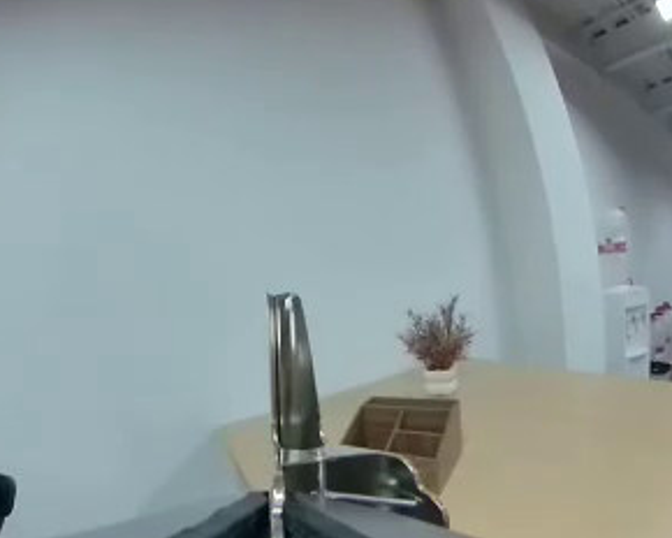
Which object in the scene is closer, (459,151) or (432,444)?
(432,444)

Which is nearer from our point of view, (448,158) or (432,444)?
(432,444)

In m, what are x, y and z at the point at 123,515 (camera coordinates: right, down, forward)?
(-0.604, 0.712, 0.749)

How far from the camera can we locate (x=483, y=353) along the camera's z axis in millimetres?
1494

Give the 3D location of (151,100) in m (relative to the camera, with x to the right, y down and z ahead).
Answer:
(-0.547, -0.538, 0.962)

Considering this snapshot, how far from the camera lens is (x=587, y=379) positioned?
0.860 m

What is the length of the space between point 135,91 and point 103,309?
67.8 centimetres

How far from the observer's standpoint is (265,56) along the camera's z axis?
3.844 feet

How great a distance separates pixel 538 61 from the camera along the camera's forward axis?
1.671 metres

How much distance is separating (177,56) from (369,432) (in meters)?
1.240

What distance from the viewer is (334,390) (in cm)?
112.6

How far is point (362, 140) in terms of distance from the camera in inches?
51.73

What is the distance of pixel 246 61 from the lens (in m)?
1.135

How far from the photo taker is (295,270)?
1.114 m

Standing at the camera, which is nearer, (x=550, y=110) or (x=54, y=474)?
(x=54, y=474)

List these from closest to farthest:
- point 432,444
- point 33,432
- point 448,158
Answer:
point 432,444
point 33,432
point 448,158

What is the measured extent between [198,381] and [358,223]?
750 mm

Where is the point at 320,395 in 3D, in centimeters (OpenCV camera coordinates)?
(-4.3, 41.2, 110.0)

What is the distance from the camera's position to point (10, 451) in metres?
0.627

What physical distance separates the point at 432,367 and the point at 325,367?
349 millimetres

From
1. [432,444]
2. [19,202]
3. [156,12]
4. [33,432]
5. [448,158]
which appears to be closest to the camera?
[432,444]

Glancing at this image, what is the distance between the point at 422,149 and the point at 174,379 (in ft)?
4.205

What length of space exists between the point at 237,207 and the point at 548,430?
0.989m
